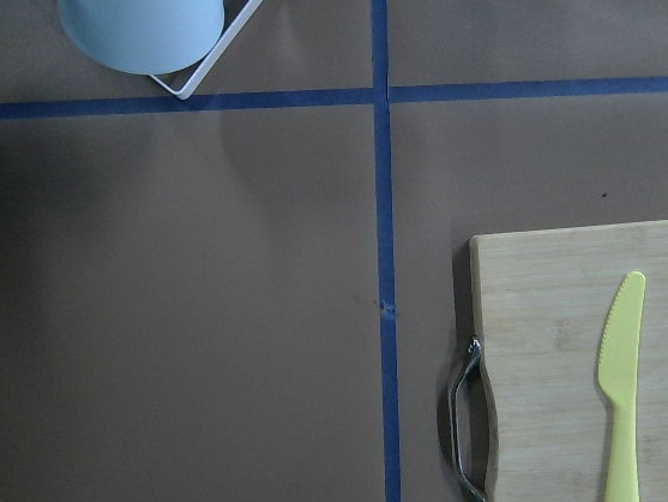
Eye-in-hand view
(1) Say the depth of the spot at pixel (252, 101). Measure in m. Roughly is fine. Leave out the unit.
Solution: 0.35
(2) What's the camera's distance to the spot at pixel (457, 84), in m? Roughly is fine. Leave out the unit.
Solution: 0.35
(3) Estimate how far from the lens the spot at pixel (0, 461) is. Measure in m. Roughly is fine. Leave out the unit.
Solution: 0.35
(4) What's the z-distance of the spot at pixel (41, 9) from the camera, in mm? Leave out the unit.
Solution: 350
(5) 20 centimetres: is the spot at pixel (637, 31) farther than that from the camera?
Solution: yes
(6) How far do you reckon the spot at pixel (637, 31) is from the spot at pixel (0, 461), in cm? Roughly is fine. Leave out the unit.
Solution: 49
